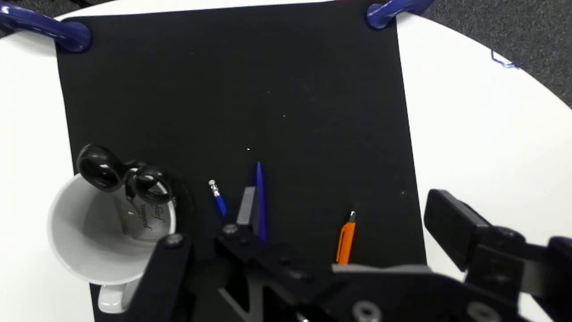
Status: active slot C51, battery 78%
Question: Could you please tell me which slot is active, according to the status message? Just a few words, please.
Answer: Slot C51

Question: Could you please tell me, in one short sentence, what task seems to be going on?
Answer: The robot seems to be tidying up stationery, perhaps by putting it into a cup.

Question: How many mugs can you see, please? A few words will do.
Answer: Just one mug

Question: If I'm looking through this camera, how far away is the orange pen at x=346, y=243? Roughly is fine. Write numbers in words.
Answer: Three hundred forty-two millimetres.

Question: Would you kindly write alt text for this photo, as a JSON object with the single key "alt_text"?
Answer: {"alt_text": "View past a dark gripper of a white table with a black mat, a few pens and a white mug holding a black-handled item."}

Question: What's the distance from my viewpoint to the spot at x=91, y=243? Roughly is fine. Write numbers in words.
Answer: Two hundred forty-six millimetres.

